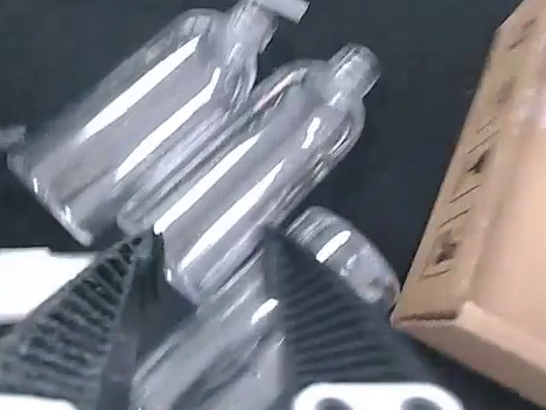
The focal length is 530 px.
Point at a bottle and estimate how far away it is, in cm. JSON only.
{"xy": [299, 123], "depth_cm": 18.8}
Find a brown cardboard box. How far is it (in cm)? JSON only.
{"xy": [498, 291], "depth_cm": 20.9}
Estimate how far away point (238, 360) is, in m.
0.17
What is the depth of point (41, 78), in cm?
22.1
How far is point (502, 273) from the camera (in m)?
0.21
